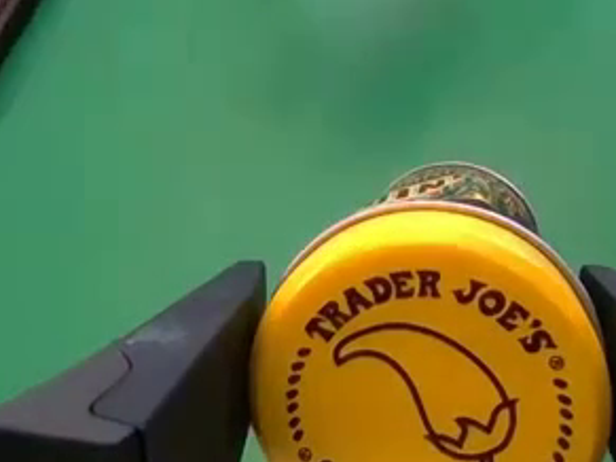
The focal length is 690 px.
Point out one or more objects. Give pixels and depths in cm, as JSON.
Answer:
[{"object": "green tabletop", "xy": [312, 68], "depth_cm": 45.0}, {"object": "yellow-lidded spice jar", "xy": [432, 380], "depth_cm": 9.0}]

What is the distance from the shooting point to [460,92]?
42.5 centimetres

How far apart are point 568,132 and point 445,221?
0.350 metres

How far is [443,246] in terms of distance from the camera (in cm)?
8.6

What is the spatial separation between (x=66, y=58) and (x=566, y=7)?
346 mm

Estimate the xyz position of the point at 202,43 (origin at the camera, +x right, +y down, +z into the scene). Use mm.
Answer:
(-72, -130, 473)

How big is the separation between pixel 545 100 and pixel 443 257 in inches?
14.30

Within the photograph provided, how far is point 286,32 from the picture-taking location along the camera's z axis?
0.465 metres

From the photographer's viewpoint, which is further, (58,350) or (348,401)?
(58,350)

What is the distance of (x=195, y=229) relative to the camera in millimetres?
414

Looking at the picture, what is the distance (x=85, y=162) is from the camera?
446 mm

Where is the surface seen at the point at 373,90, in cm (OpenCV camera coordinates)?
(4.3, -9.1, 43.6)

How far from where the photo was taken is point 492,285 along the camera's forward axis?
0.280 feet

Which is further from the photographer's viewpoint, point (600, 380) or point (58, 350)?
point (58, 350)

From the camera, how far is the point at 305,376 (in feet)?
0.306

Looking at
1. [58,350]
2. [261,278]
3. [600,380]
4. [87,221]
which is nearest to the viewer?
[600,380]

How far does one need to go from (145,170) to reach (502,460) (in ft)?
1.235

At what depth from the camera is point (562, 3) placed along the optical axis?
442mm
